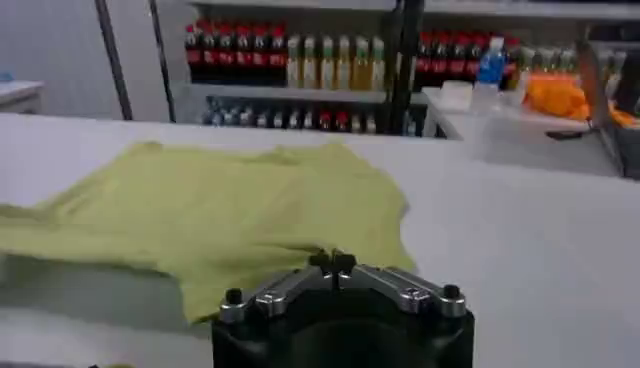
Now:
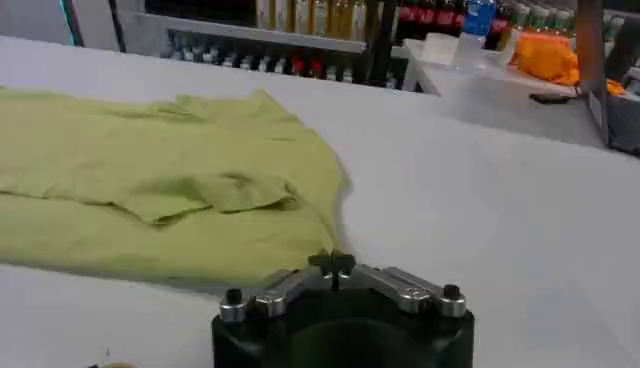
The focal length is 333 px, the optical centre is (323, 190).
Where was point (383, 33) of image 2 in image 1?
[402, 84]
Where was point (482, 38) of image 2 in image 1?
[495, 85]
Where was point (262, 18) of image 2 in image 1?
[292, 80]
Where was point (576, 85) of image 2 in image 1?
[588, 119]
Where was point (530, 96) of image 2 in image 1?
[546, 134]
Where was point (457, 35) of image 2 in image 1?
[471, 81]
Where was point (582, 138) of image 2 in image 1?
[598, 170]
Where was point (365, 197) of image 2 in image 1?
[416, 234]
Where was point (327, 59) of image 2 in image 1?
[351, 110]
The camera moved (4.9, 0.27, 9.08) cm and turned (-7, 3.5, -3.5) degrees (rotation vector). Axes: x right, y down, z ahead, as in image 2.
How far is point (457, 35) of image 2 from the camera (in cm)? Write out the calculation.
Same point in image 1: (471, 81)
Lens distortion: small
With the camera's turn undone = (471, 81) rotated by (7, -3.5, 3.5) degrees = (461, 46)
Shift in y = 46 - 35 = 11 px
Pixels from centre = 46 - 190 = -144 px
Depth = (focal length × move down - pixels from centre × move ahead) / shift = (333 × 0.27 - (-144) × 9.08) / 11 = (89.91 - (-1307.52)) / 11 = 1397.43 / 11 = 127.0 cm
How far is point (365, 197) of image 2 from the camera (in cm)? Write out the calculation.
Same point in image 1: (416, 234)
Lens distortion: small
With the camera's turn undone = (416, 234) rotated by (7, -3.5, 3.5) degrees = (392, 198)
Shift in x = 392 - 365 = 27 px
Pixels from centre = 392 - 323 = 69 px
Depth = (focal length × move right - pixels from centre × move ahead) / shift = (333 × 4.9 - 69 × 9.08) / 27 = (1631.7 - 626.52) / 27 = 1005.18 / 27 = 37.2 cm
